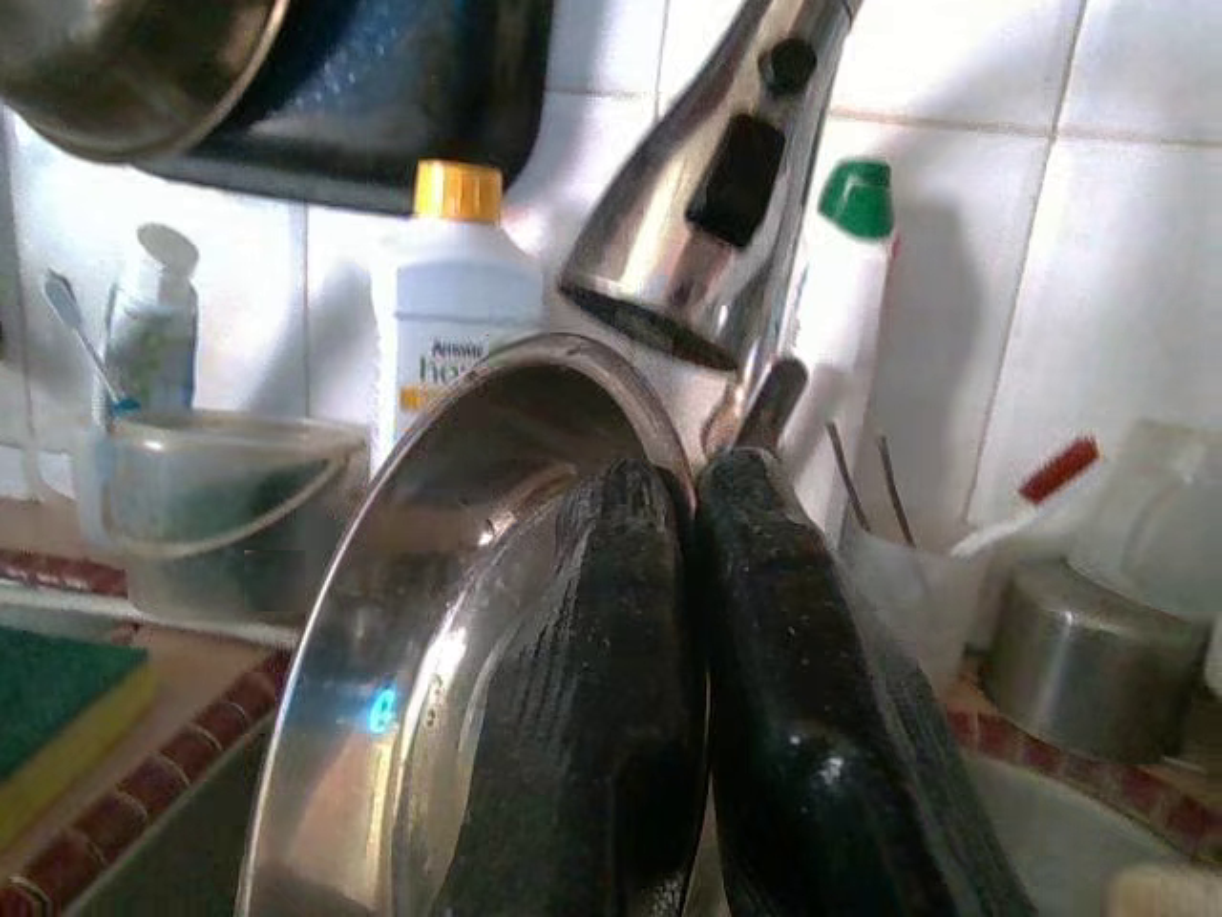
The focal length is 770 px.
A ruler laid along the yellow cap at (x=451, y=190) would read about 38 mm.
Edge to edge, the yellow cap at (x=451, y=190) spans 23 mm.
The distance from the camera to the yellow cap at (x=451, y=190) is 342 mm.
